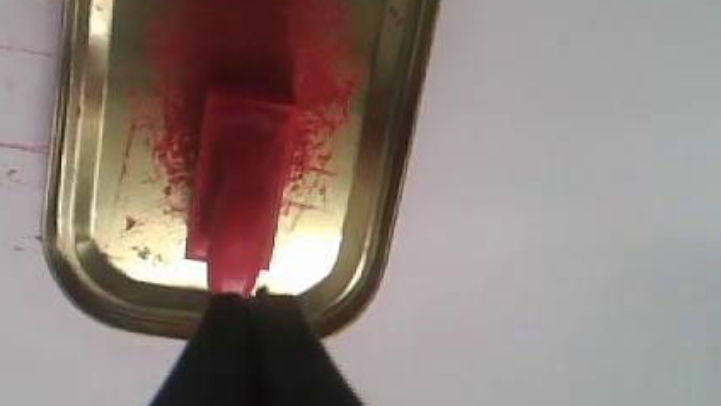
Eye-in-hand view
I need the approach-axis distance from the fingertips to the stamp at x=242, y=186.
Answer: roughly 2.9 in
